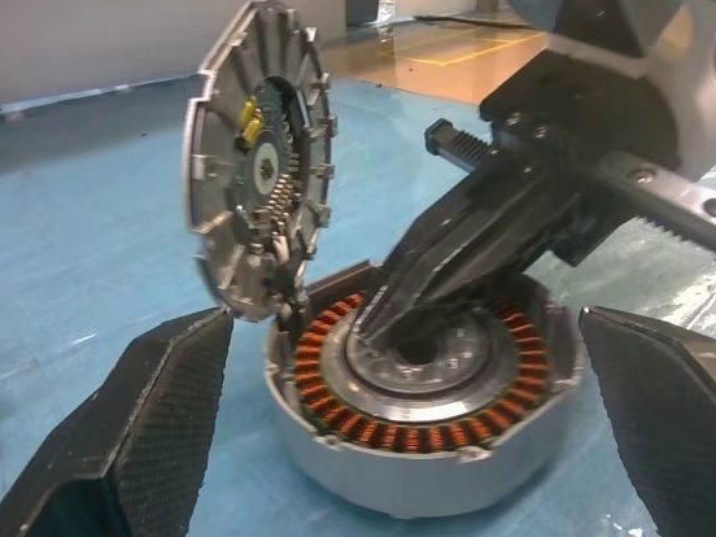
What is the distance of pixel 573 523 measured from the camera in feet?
0.457

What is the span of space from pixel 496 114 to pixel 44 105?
0.599 meters

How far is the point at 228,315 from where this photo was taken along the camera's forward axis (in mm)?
100

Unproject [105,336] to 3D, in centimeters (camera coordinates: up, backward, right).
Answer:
(-2.9, -21.6, -10.8)

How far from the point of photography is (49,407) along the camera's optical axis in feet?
0.597

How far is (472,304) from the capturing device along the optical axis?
0.522 feet

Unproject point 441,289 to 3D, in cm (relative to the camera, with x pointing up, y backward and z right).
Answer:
(-0.6, -14.9, 2.4)

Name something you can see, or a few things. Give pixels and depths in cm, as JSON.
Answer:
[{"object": "housing", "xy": [426, 411], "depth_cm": 13.7}]

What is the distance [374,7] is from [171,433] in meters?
0.898

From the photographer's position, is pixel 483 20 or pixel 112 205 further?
pixel 483 20

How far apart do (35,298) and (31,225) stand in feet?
0.315

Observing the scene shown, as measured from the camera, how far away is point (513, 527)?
139 millimetres

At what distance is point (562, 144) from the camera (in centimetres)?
14.0

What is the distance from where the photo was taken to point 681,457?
2.92 inches

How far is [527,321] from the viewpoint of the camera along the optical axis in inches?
6.34

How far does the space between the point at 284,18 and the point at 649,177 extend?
3.93 inches

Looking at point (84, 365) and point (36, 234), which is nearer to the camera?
point (84, 365)

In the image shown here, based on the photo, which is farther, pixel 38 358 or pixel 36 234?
pixel 36 234
